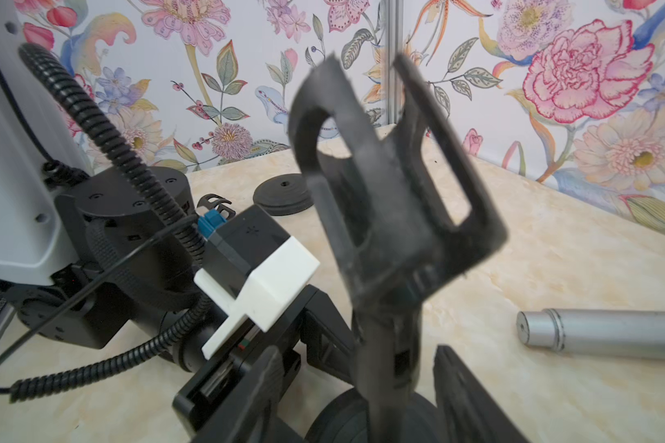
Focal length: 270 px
Identify whether the black disc at [338, 430] is left or right of the gripper in the image. -> left
What is the vertical displacement of the black disc at [338, 430] from the gripper axis in the gripper's frame in millimetres? -> 106 mm down
